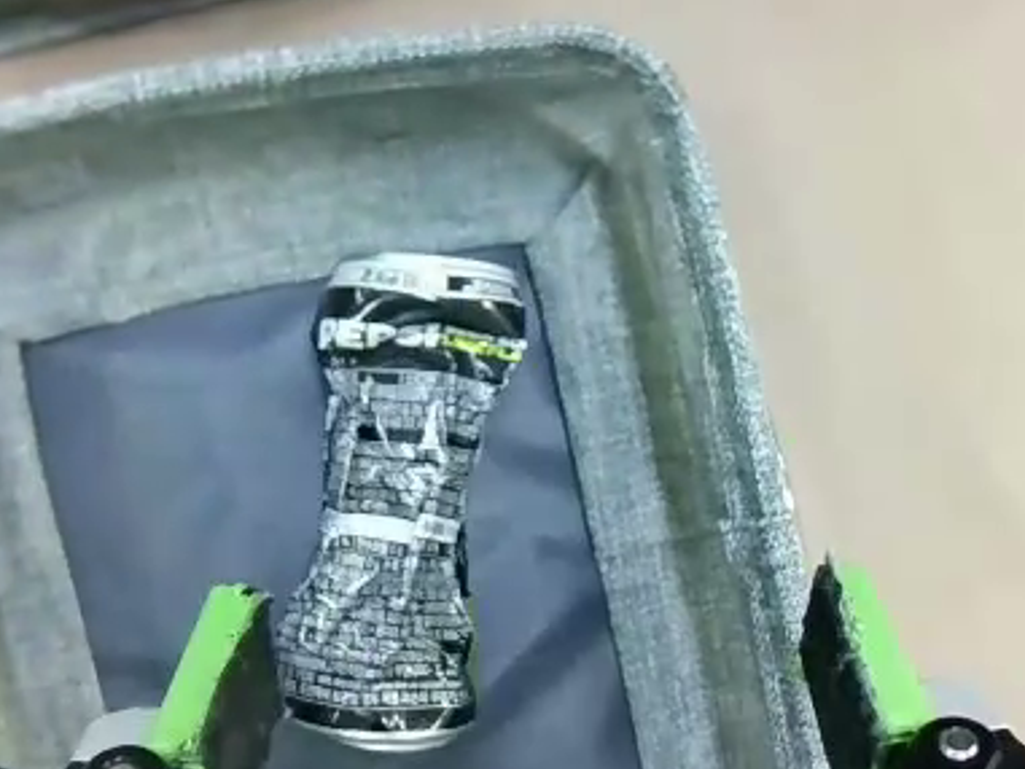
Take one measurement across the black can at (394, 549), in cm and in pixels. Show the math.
Physical size ≈ 13.1 cm
Opposite edges: (372, 742), (430, 256)
Size in the image = √((430 − 372)² + (742 − 256)²) = 489 px
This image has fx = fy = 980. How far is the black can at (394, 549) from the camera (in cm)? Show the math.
Distance from the camera = focal length × physical size ÷ size in the image = 980 × 13.1 ÷ 489 = 26.3 cm
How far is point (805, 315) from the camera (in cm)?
33.5
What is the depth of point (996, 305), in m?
0.352
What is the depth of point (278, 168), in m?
0.287
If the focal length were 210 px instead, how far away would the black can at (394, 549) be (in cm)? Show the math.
Distance from the camera = focal length × physical size ÷ size in the image = 210 × 13.1 ÷ 489 = 5.6 cm
